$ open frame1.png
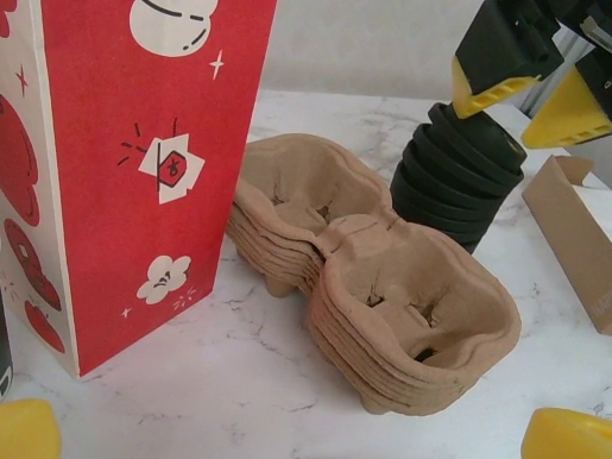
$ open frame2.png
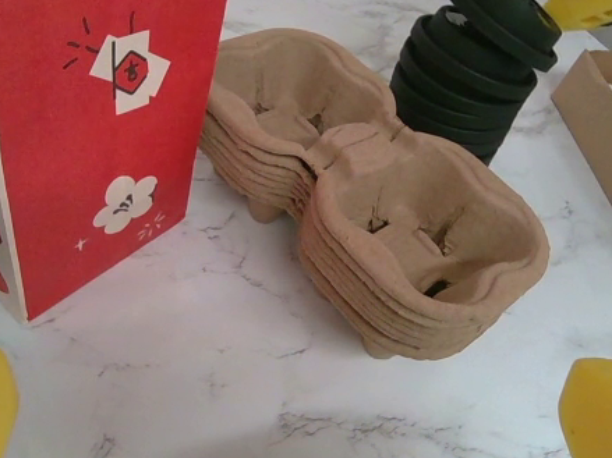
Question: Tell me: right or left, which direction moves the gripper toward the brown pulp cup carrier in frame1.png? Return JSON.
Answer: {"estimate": "right"}

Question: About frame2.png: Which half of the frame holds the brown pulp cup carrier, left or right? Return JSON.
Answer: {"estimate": "right"}

